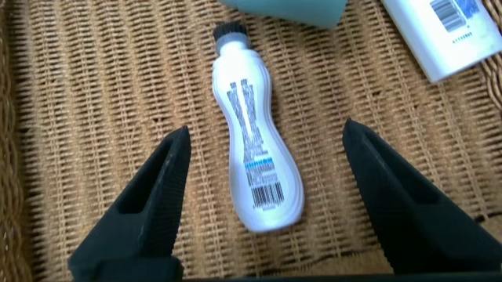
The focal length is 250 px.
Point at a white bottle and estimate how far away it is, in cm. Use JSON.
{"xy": [265, 180], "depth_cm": 16.2}
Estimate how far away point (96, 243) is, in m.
0.066
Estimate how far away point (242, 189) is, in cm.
16.0
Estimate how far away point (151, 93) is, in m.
0.206
